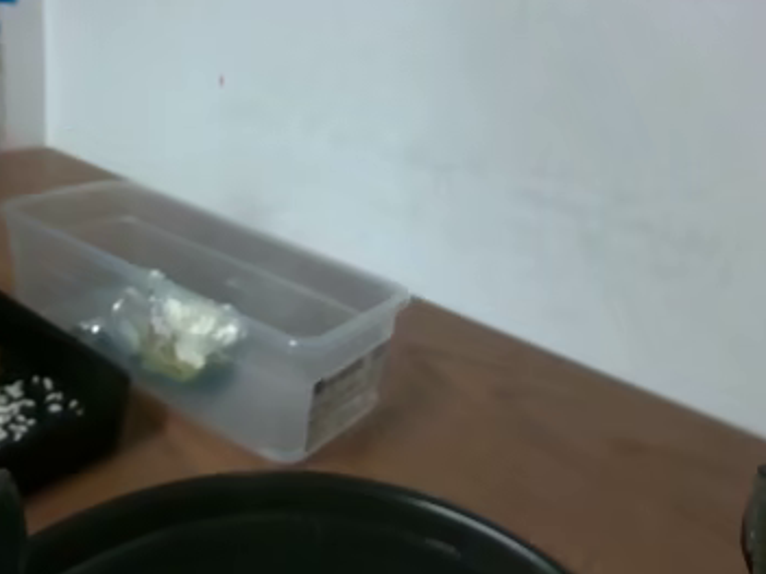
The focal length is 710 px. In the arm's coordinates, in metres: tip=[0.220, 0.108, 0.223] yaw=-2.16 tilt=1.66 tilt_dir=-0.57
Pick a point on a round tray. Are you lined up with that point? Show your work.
Round tray: pixel (282, 566)
Spot straight below the gripper: below the image
Error right in the image ~ -0.031 m
Error up in the image ~ 0.228 m
Image right, in the arm's axes = (cos(yaw), sin(yaw)) = (cos(-2.16), sin(-2.16)) = (-0.556, -0.831)
Image up, in the arm's axes = (-sin(yaw), cos(yaw)) = (0.831, -0.556)
Move = error right * image right + error up * image up = -0.031 * (-0.556, -0.831) + 0.228 * (0.831, -0.556) = (0.207, -0.101) m
Target = tip + move = (0.220, 0.108) + (0.207, -0.101) = (0.427, 0.007) m
Length of the move = sqrt(0.207**2 + (-0.101)**2) = 0.230 m
Lined up (within 0.02 m)? 0.230 >= 0.02, so no
